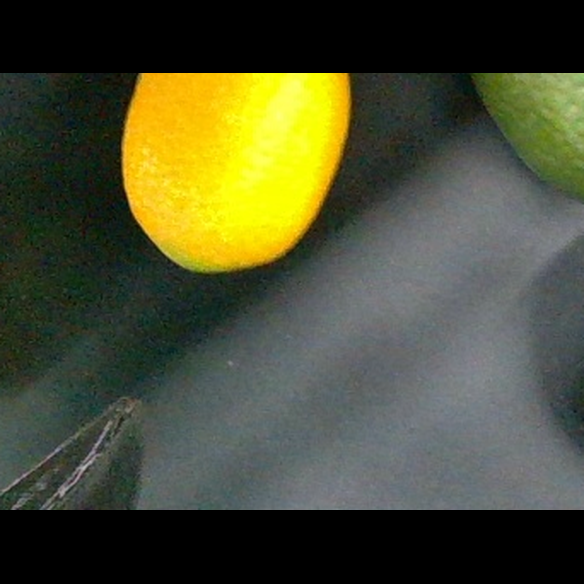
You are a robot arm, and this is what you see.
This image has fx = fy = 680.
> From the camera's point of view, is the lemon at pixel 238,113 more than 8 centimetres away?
yes
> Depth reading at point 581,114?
Its depth is about 14.7 centimetres.
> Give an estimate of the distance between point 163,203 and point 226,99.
I get 3.1 centimetres.
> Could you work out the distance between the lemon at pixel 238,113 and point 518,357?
11.1 centimetres
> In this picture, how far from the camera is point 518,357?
Looks like 20.4 centimetres.
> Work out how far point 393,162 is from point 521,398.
Close to 8.3 centimetres.
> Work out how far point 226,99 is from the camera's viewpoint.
Looks like 16.5 centimetres.
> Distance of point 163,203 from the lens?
17.5 centimetres.
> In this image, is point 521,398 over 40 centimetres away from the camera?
no
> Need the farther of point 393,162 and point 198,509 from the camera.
Point 198,509.
